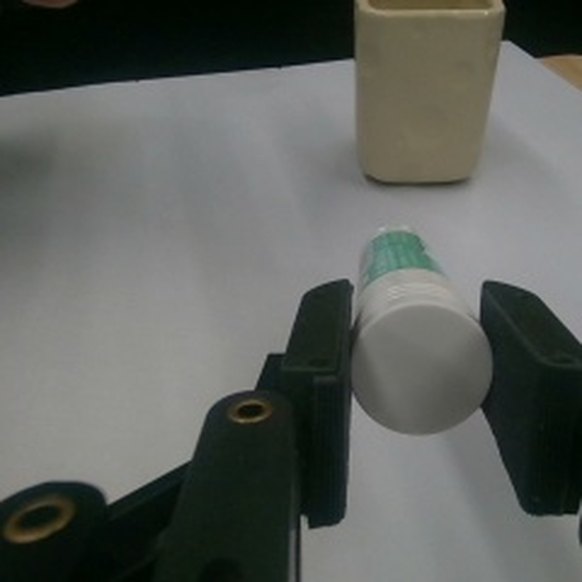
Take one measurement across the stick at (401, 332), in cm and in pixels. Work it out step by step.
Physical span ≈ 2.0 cm
Opposite edges: (355, 332), (481, 332)
Span in pixels = 481 − 355 = 126 px
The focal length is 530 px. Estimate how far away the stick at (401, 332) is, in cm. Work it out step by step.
Depth = focal length × physical span ÷ span in pixels = 530 × 2.0 ÷ 126 = 8.4 cm
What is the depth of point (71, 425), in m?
0.21
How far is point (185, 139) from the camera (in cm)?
38.9
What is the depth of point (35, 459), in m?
0.20
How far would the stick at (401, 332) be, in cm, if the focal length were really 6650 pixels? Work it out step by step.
Depth = focal length × physical span ÷ span in pixels = 6650 × 2.0 ÷ 126 = 105.6 cm
